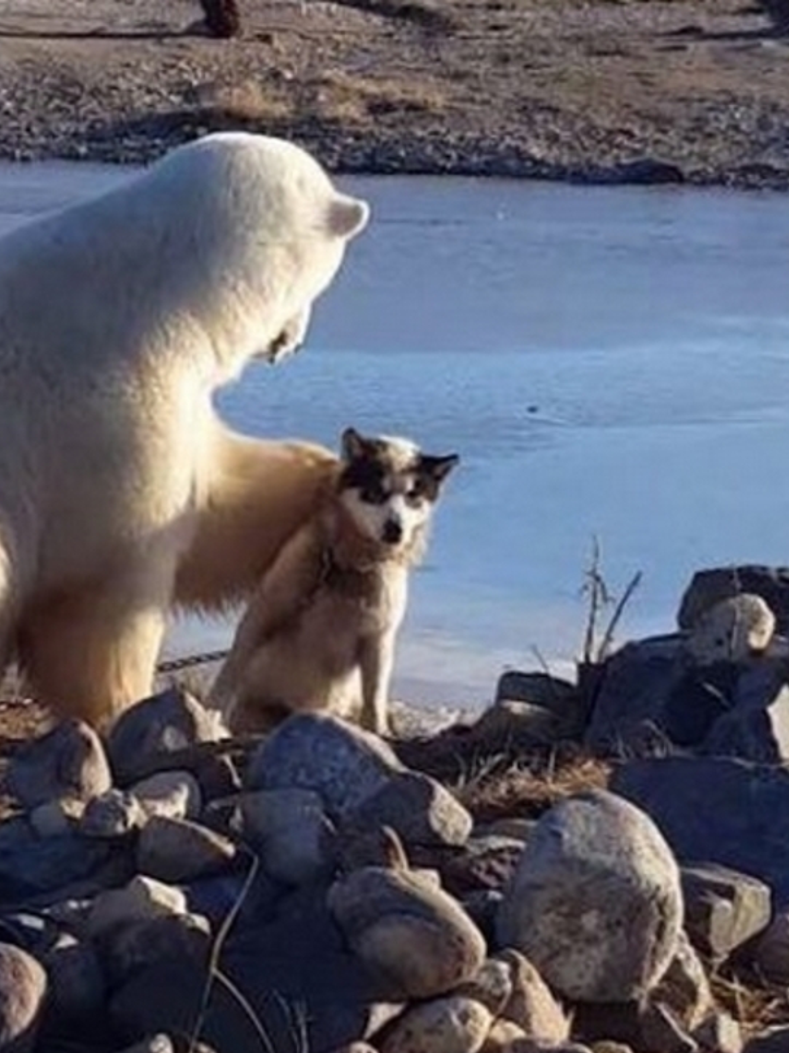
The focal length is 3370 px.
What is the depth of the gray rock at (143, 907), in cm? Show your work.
Edges: (85, 922), (183, 892)
Real size ~ 16.0 cm
Size in pixels = sqrt((183 - 85)**2 + (922 - 892)**2) = 102 px
Distance = focal length * real size / size in pixels = 3370 * 16.0 / 102 = 528.6 cm
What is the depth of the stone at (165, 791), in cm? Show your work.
Edges: (128, 792), (201, 792)
Real size ~ 13.0 cm
Size in pixels = 201 - 128 = 73 px
Distance = focal length * real size / size in pixels = 3370 * 13.0 / 73 = 600.1 cm
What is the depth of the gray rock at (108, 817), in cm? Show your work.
Edges: (78, 819), (147, 818)
Real size ~ 11.6 cm
Size in pixels = sqrt((147 - 78)**2 + (819 - 818)**2) = 69 px
Distance = focal length * real size / size in pixels = 3370 * 11.6 / 69 = 566.6 cm
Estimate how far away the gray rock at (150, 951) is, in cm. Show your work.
Edges: (103, 958), (210, 930)
Real size ~ 16.9 cm
Size in pixels = sqrt((210 - 103)**2 + (958 - 930)**2) = 111 px
Distance = focal length * real size / size in pixels = 3370 * 16.9 / 111 = 513.1 cm
